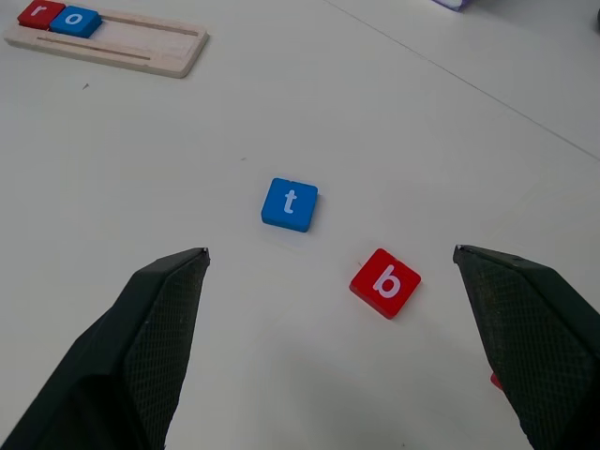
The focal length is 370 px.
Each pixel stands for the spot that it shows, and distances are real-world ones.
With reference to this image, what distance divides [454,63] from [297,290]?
259 millimetres

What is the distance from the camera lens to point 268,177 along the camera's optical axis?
0.260m

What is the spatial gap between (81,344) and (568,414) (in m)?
0.083

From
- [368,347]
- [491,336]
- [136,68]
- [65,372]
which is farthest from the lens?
[136,68]

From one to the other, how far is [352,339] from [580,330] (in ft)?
0.507

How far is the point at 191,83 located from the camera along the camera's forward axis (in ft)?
1.001

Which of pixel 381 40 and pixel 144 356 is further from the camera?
pixel 381 40

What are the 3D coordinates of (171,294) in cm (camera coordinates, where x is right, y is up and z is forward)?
(-2.5, -1.4, 7.5)

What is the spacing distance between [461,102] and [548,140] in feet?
0.244

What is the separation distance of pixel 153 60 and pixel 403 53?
0.221 m

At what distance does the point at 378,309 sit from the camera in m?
0.213

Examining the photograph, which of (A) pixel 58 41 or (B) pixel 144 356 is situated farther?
(A) pixel 58 41

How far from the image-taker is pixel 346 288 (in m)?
0.224

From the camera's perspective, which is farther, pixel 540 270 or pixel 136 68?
pixel 136 68

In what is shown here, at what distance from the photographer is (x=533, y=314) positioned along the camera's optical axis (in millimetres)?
71

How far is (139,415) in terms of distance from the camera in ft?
0.203

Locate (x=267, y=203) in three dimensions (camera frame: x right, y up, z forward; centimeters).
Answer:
(-1.7, 1.4, 23.5)

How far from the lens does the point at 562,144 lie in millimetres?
292

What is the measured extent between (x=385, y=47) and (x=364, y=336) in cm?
26.6

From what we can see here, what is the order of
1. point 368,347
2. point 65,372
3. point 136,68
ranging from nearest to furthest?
point 65,372
point 368,347
point 136,68

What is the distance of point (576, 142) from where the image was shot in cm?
29.4

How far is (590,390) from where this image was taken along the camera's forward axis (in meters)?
0.058

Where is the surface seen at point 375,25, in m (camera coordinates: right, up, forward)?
(0.078, 0.193, 0.353)
